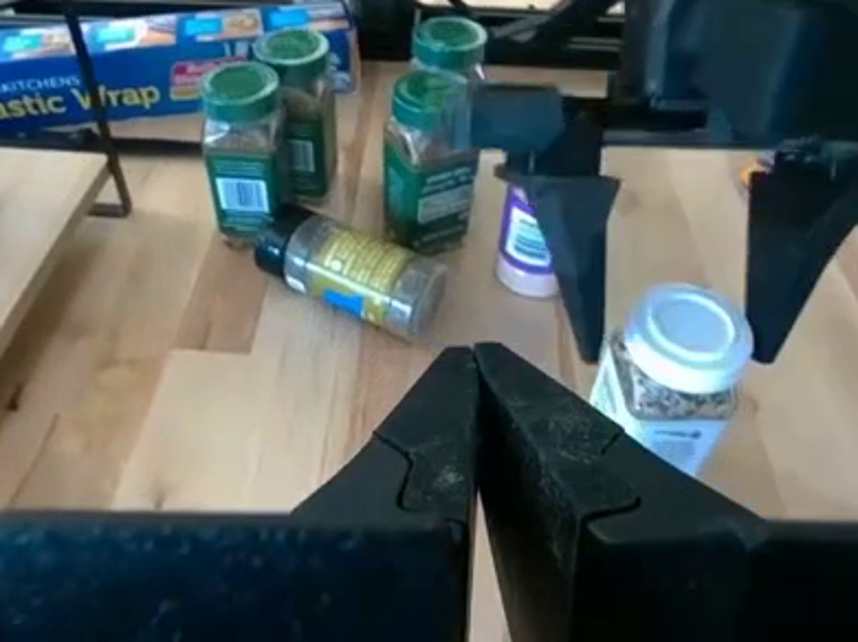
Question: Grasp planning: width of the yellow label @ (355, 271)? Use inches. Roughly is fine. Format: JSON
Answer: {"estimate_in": 2}

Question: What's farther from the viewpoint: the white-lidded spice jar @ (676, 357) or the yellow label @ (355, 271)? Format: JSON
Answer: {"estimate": "yellow label"}

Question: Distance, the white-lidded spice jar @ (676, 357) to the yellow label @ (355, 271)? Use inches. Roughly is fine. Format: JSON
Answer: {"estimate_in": 7}

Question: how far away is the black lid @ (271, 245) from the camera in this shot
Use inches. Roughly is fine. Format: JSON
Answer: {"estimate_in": 16}

